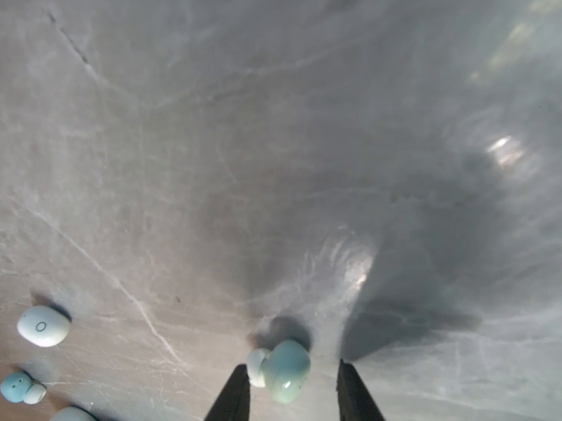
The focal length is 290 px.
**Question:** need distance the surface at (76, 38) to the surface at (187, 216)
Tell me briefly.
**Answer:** Around 5.0 cm.

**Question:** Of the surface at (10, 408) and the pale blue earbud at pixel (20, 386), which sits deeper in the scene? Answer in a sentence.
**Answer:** The surface at (10, 408) sits farther back.

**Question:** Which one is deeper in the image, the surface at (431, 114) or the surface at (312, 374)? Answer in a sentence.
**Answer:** My answer is the surface at (312, 374).

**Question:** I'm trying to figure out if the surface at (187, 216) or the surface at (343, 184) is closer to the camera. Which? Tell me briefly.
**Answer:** The surface at (343, 184), by the look of it.

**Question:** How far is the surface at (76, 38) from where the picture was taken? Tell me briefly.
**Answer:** Somewhere near 7.4 cm.

